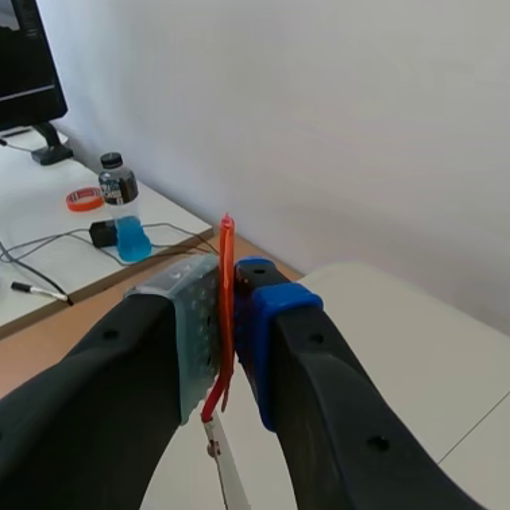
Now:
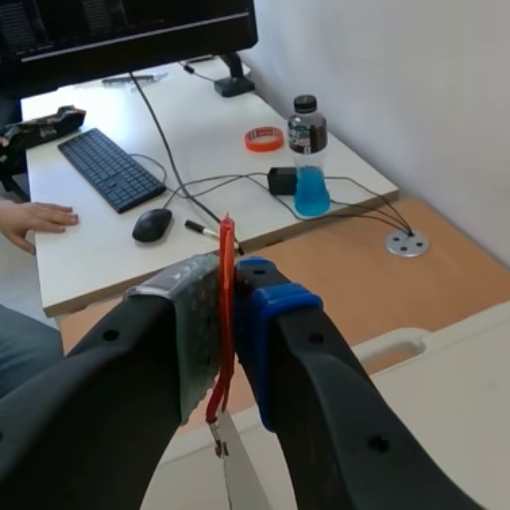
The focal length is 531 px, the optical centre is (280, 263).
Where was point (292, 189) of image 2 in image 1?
[113, 240]
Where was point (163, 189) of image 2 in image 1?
out of view
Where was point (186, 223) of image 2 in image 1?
[13, 285]
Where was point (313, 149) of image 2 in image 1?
[125, 199]
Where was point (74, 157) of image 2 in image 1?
out of view
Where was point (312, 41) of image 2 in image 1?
[118, 106]
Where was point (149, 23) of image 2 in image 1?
out of view
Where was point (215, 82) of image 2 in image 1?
[32, 153]
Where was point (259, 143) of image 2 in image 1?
[81, 203]
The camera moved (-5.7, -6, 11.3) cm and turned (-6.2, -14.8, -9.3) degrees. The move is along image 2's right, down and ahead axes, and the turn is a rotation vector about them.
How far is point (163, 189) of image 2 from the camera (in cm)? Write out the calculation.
Match in image 1: out of view, so can't triangulate
Depth by eye ~ 111.3 cm
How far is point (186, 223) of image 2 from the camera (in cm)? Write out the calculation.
Match in image 1: (13, 285)
Lens distortion: small
With the camera's turn undone = (13, 285) rotated by (6.2, 14.8, 9.3) degrees = (171, 199)
Parallax in y = 199 - 223 = -24 px
Pixels from centre = 199 - 263 = -64 px
Depth = (focal length * move down - pixels from centre * move ahead) / parallax = (531 * (-6) - (-64) * 11.3) / (-24) = (-3186 - (-723.2)) / (-24) = -2462.8 / (-24) = 102.6 cm
